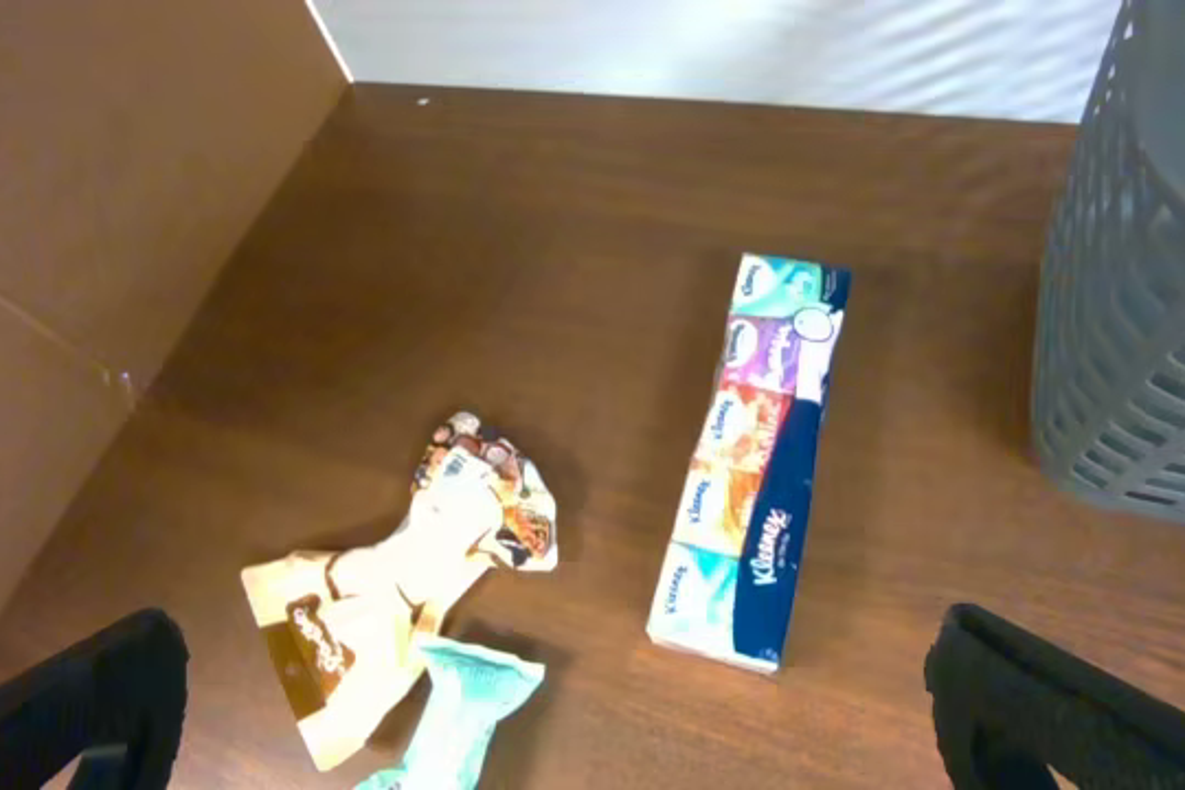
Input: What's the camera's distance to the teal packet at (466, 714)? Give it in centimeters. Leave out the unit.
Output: 42.2
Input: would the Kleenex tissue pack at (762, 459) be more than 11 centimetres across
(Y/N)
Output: N
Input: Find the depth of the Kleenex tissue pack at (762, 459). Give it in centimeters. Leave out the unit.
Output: 42.7
